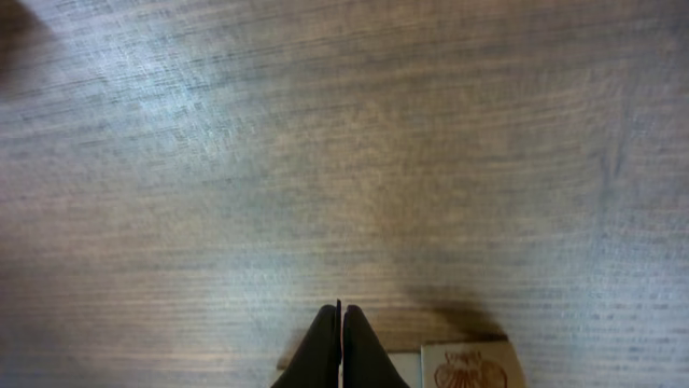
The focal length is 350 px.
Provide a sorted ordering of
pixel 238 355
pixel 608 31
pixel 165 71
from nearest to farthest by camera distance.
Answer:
pixel 608 31 → pixel 165 71 → pixel 238 355

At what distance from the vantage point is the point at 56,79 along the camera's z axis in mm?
111

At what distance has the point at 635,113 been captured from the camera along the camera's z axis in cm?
8.7

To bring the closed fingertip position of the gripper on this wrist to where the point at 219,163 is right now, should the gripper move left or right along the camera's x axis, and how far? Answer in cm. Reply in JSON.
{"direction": "left", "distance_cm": 3.9}

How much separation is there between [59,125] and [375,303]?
123mm

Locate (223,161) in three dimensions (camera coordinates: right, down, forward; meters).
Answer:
(-0.038, -0.010, 0.111)

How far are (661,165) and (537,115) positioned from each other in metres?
0.04

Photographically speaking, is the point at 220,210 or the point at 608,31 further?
the point at 220,210

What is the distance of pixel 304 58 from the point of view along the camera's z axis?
0.315 feet

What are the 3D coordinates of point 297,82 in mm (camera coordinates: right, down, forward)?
(-12, -31, 98)

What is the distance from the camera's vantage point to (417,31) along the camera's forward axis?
89 mm

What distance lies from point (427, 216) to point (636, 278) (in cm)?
6.4

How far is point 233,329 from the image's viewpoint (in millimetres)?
137

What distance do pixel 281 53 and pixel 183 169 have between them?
0.05 metres

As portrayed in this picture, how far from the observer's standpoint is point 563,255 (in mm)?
103

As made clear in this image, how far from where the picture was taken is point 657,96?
0.09m

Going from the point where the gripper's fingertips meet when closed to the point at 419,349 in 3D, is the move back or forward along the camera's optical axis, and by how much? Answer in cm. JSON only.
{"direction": "forward", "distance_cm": 3.0}

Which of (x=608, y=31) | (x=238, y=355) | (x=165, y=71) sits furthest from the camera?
(x=238, y=355)

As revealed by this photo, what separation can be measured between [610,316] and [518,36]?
90 millimetres

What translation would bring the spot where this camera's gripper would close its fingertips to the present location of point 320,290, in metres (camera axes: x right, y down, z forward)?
(-0.007, -0.001, 0.028)

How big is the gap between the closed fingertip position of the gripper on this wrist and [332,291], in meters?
0.03

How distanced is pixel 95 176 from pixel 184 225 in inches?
1.42

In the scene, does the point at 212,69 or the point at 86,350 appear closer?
the point at 212,69

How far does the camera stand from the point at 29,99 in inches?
4.55

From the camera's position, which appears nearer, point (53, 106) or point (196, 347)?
point (53, 106)

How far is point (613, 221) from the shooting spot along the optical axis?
0.319 feet

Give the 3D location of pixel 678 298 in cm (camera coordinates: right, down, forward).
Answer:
(9.9, 3.1, 10.2)
